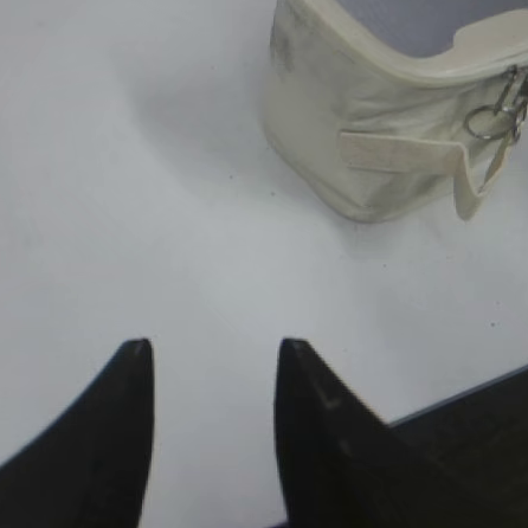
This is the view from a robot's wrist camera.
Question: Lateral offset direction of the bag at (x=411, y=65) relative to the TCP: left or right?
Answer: right

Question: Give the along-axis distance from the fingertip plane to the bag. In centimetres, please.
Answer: 22.8 centimetres

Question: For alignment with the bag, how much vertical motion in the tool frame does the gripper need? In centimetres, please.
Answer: 4.2 centimetres up

